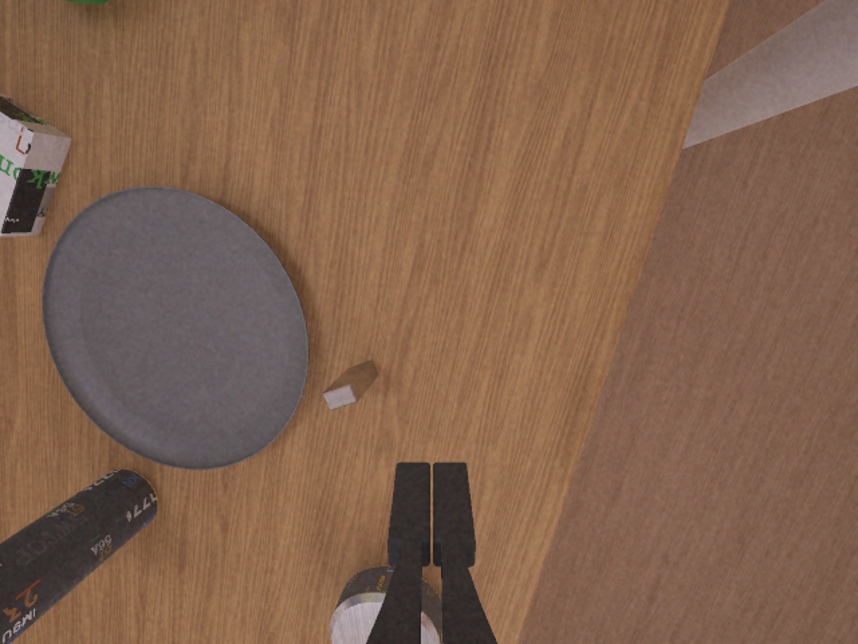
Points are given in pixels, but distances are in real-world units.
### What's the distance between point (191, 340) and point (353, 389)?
15 cm

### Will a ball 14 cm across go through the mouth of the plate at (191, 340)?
yes

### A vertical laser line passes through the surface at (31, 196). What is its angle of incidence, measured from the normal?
90 deg

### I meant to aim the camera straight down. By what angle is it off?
16 deg

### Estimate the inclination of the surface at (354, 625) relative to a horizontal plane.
0 deg

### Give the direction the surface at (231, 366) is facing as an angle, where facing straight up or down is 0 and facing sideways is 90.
0 deg

